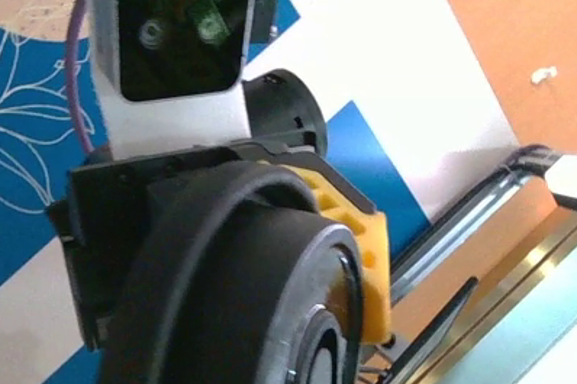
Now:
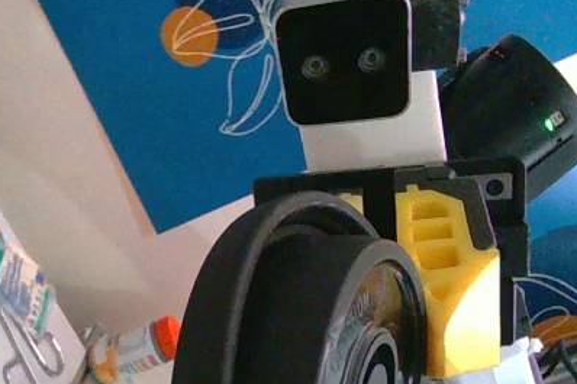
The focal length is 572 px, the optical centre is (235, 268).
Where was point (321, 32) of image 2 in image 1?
moved
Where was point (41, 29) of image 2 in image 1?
out of view
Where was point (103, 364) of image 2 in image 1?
out of view
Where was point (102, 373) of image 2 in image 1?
out of view
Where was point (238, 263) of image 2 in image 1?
moved
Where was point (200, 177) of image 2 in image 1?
out of view
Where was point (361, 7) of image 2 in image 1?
moved
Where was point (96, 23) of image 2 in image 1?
out of view
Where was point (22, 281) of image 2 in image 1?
out of view
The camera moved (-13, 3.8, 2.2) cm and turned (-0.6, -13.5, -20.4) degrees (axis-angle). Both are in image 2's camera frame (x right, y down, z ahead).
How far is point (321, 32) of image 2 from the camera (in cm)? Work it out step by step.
Match in image 1: it moved, so can't triangulate
Depth ~ 18.0 cm
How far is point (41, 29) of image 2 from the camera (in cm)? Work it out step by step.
Match in image 1: out of view, so can't triangulate
Depth ~ 61.2 cm
